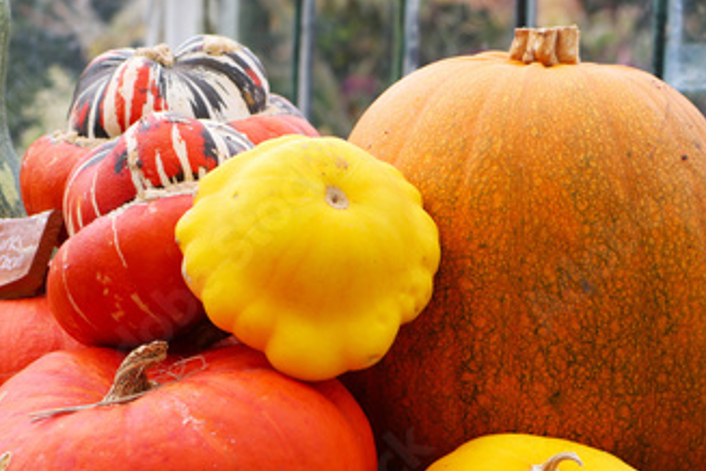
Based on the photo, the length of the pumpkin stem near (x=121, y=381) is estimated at 9 centimeters.
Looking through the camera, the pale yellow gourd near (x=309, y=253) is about 90 centimeters away.
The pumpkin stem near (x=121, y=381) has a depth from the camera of 92 centimeters.
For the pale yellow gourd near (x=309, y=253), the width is 15 centimeters.
